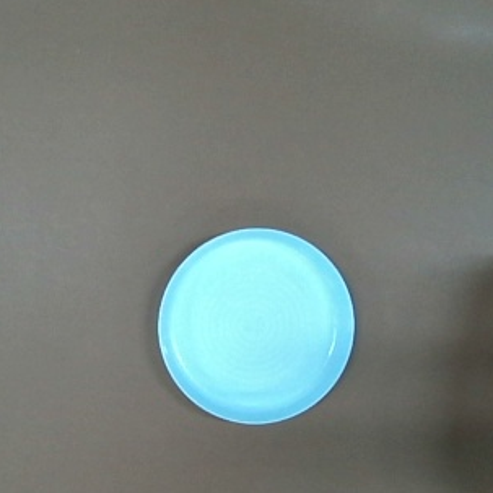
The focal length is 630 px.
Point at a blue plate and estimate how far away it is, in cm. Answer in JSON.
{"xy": [259, 309], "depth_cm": 61.2}
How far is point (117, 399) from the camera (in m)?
0.620
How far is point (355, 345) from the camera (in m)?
0.620
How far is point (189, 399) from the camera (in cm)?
62.1
